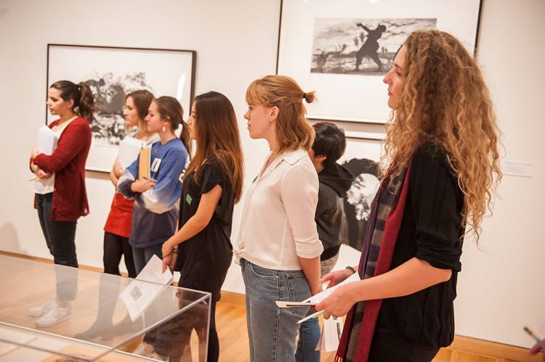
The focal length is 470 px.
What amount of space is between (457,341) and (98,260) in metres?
3.29

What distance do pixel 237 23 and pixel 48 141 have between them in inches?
70.8

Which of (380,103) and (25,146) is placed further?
(25,146)

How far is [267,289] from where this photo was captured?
1782mm

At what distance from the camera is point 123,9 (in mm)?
4391

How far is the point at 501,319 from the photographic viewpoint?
3.51 m

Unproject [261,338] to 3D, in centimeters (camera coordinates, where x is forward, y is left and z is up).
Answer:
(182, 4, -61)

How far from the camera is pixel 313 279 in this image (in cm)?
182

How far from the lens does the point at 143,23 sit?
433cm

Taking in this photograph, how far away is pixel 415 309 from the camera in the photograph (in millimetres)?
1166

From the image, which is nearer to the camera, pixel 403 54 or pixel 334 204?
pixel 403 54

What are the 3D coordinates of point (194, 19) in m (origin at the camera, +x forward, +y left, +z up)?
(4.17, 0.69, 1.43)

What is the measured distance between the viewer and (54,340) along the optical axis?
3.98ft

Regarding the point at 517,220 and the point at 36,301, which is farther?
the point at 517,220

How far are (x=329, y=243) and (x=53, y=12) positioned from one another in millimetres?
3764

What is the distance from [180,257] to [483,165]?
1.68m

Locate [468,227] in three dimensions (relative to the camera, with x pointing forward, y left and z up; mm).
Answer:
(3678, -1520, -361)

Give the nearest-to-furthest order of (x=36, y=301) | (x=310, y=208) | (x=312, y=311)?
(x=36, y=301)
(x=310, y=208)
(x=312, y=311)

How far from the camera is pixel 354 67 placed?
369cm

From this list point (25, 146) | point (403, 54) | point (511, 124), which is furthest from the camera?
point (25, 146)

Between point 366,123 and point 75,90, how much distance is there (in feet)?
7.29

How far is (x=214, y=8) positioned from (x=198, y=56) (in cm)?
43

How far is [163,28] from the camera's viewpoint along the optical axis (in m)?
4.27
